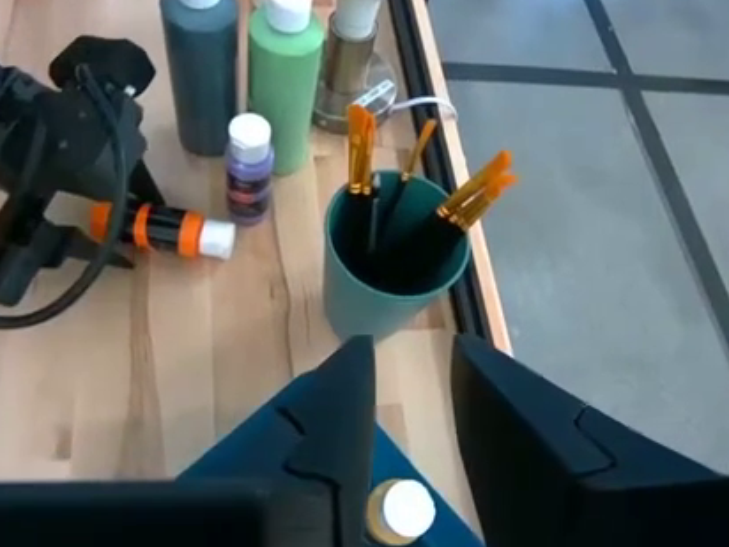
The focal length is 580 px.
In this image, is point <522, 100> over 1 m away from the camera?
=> Yes
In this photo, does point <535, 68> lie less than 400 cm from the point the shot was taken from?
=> Yes
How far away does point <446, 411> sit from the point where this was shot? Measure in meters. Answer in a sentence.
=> From the lens, point <446, 411> is about 0.420 m away.
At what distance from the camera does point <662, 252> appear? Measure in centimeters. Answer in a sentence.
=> Looking through the camera, point <662, 252> is about 158.6 cm away.
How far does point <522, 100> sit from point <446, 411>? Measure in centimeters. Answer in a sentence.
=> The Euclidean distance from point <446, 411> to point <522, 100> measures 152.3 cm.
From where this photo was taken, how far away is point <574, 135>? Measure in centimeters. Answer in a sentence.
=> From where the picture was taken, point <574, 135> is about 171.4 cm away.
